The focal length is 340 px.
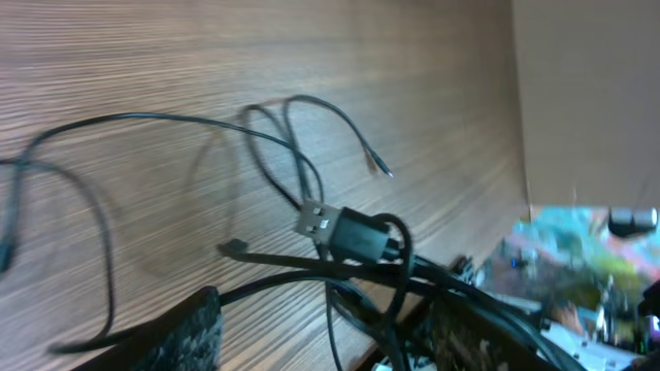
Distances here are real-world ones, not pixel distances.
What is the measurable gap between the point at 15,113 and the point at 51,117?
1.6cm

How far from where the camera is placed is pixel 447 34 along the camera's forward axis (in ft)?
1.854

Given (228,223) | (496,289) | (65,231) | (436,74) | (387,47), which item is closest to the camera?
(65,231)

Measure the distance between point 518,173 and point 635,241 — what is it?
5.624 feet

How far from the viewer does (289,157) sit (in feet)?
1.142

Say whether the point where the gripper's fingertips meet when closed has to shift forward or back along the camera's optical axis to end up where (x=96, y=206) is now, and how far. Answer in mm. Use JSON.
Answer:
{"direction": "forward", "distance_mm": 139}

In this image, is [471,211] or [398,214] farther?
[471,211]

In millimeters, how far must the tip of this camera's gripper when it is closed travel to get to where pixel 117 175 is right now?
218

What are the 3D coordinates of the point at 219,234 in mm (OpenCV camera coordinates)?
(-100, 43, 298)

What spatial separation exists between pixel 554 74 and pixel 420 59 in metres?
0.449

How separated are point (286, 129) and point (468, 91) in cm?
43.3

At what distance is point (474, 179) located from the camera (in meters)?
0.656

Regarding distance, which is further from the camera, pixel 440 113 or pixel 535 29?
pixel 535 29

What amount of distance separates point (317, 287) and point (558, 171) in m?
0.734

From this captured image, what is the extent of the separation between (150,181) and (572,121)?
869mm

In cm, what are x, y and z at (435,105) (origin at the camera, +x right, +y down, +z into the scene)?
(17.2, -13.2, 54.6)

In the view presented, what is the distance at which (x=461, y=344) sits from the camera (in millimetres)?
78

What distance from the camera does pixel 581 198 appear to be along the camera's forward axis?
0.798m

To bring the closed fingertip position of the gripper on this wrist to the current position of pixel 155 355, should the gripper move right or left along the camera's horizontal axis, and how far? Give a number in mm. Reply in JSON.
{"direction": "left", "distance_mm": 32}

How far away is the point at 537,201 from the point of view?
0.870 meters

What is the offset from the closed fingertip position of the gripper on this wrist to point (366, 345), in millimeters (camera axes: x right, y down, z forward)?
(49, 179, 349)

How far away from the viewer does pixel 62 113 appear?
0.220m

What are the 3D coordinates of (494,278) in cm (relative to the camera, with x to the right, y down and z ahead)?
(127.8, 72.2, 259.6)

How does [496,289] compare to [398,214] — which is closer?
[398,214]

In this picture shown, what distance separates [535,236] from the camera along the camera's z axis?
2.309 metres

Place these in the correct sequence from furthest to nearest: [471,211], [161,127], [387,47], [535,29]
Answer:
[535,29] > [471,211] > [387,47] > [161,127]

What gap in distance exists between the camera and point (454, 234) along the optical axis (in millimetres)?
603
